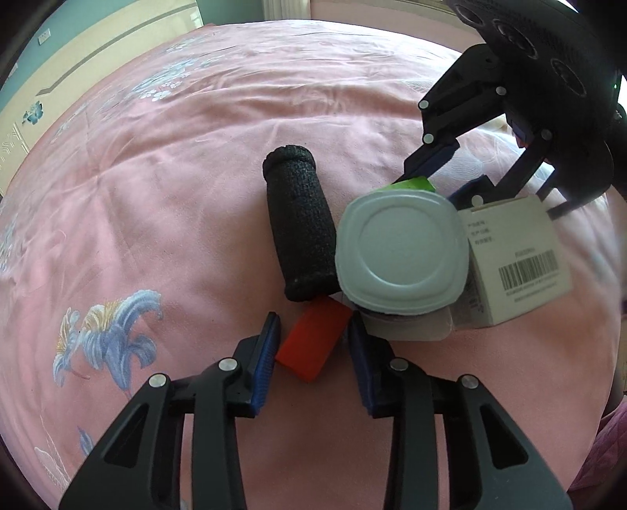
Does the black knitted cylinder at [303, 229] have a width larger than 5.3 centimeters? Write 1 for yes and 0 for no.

0

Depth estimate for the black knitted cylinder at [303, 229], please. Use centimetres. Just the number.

11.1

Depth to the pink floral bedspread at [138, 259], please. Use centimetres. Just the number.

12.7

